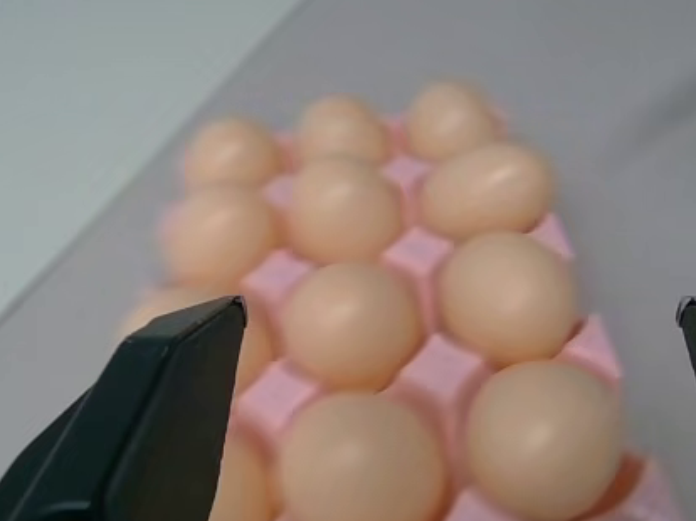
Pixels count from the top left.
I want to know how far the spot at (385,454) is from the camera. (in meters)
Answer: 0.155 metres.
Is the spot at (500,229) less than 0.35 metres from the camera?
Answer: Yes.
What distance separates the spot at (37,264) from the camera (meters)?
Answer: 0.309 metres.
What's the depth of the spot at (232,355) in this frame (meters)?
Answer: 0.099 metres.
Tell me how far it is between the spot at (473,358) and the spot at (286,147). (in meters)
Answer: 0.131 metres.
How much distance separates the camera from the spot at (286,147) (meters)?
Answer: 0.274 metres.
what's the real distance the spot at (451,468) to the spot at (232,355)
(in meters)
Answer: 0.088 metres.
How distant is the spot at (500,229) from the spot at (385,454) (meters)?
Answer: 0.097 metres.
